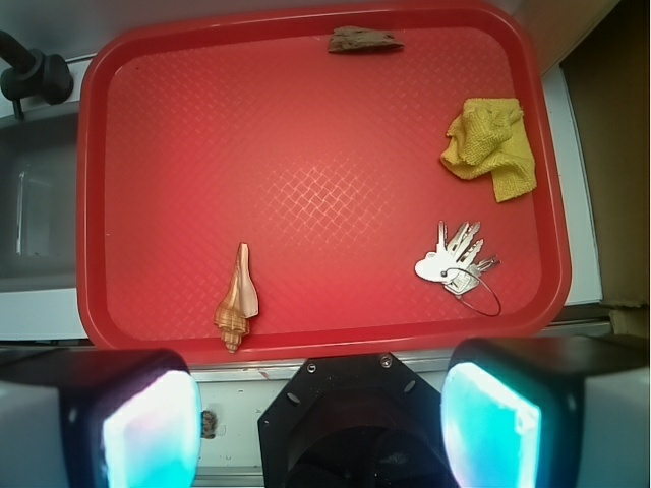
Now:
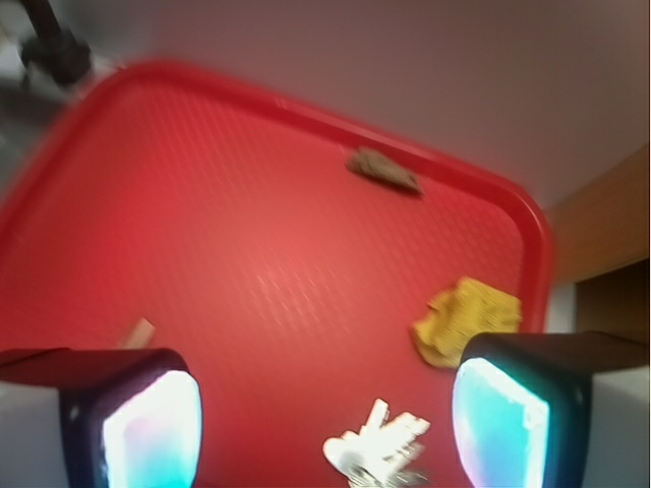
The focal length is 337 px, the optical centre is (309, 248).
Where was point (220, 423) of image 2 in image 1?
[328, 281]
